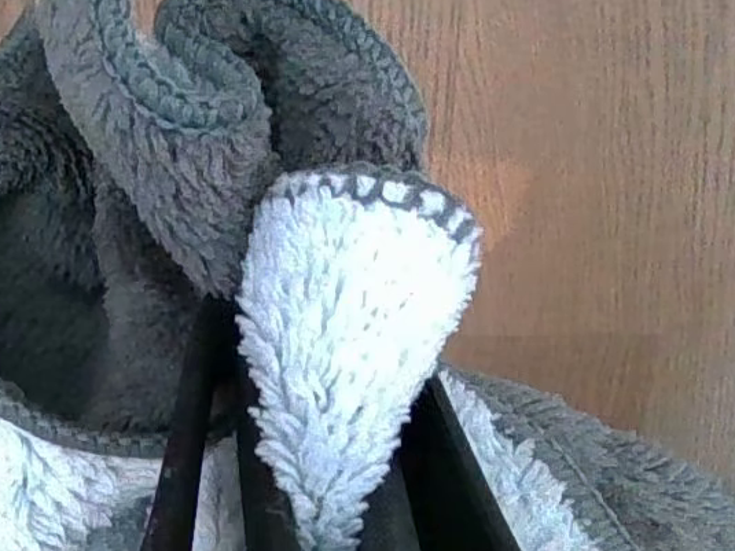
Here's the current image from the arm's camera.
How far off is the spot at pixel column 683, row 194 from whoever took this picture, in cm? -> 51.0
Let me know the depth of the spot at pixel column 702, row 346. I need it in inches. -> 21.5
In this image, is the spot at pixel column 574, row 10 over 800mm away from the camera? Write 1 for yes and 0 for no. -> 0
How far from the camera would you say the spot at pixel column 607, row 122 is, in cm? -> 49.1
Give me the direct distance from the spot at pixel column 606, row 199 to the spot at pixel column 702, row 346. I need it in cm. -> 11.1
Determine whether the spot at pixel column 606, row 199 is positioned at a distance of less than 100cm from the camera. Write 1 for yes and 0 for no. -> 1
